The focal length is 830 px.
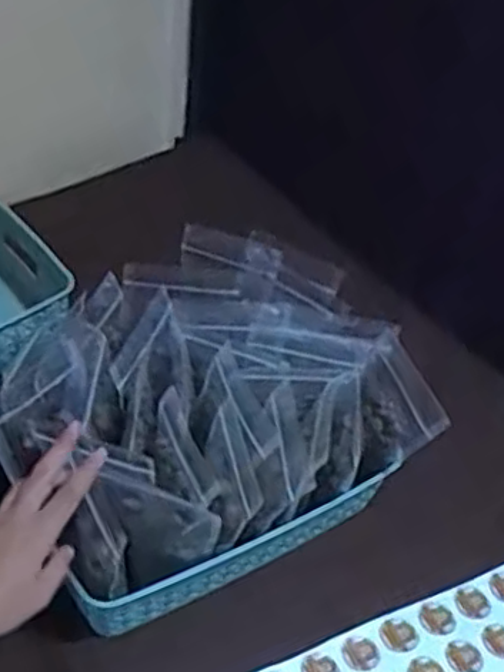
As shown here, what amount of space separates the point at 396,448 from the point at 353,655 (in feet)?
0.58

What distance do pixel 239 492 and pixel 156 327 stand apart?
0.536 ft

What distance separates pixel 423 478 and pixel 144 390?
340 millimetres

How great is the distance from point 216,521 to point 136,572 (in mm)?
89

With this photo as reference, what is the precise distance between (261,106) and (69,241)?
0.32 m

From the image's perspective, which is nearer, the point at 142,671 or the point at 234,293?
the point at 142,671

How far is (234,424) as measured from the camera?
660mm

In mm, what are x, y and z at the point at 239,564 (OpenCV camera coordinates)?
(-11, 194, 689)

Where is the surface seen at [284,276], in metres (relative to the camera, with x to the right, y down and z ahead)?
(0.028, -0.052, 0.763)

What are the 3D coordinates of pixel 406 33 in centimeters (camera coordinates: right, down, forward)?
(17.8, -35.2, 104.2)

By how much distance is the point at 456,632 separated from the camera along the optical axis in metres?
0.70

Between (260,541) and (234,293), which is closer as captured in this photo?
(260,541)

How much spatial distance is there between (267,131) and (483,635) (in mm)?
693

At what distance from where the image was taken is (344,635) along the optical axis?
2.245 feet

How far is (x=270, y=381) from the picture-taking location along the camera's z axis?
67.4cm

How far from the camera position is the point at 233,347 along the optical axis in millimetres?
686

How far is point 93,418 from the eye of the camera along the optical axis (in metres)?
0.65

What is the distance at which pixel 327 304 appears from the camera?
0.76 meters

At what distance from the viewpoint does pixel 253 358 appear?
689 mm

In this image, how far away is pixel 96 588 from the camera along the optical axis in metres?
0.59
